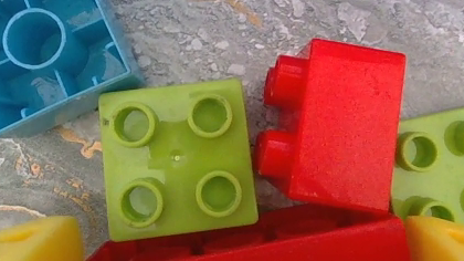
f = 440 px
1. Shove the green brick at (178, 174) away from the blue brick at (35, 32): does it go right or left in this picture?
right
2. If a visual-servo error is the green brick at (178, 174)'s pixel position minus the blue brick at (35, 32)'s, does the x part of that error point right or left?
right
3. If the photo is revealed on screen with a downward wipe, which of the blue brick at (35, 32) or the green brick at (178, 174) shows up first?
the blue brick
